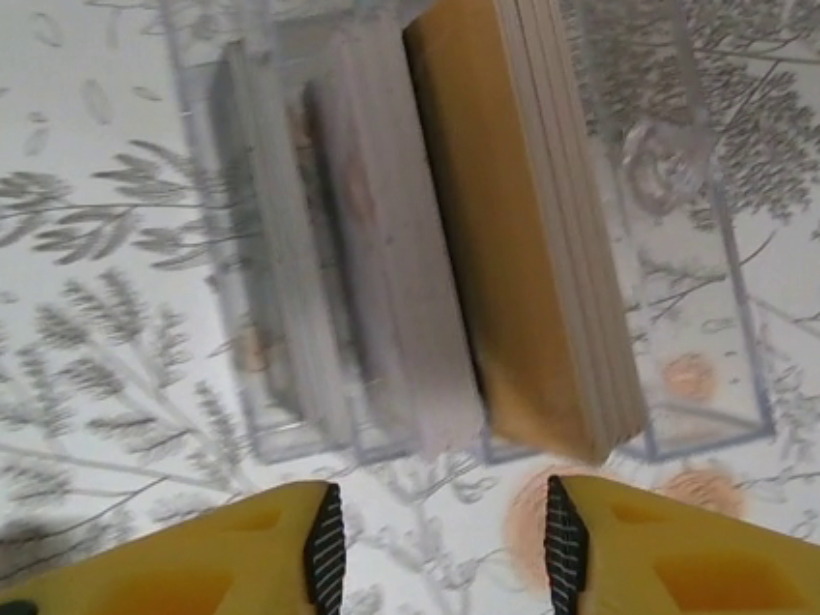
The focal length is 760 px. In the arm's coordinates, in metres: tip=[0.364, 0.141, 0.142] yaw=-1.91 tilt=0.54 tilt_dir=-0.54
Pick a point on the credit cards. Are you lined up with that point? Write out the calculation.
Credit cards: pixel (538, 227)
Where the gripper would land: (412, 438)
Gap right in the image ≈ 0.021 m
Gap up in the image ≈ 0.038 m
Image right, in the arm's axes = (cos(yaw), sin(yaw)) = (cos(-1.91), sin(-1.91)) = (-0.333, -0.943)
Image up, in the arm's axes = (-sin(yaw), cos(yaw)) = (0.943, -0.333)
Move = gap right × image right + gap up × image up = 0.021 × (-0.333, -0.943) + 0.038 × (0.943, -0.333) = (0.029, -0.032) m
Goal = tip + move = (0.364, 0.141) + (0.029, -0.032) = (0.393, 0.109) m
Distance to move = √(0.029² + (-0.032)²) = 0.043 m
Lined up (within 0.02 m)? 0.043 ≥ 0.02, so no
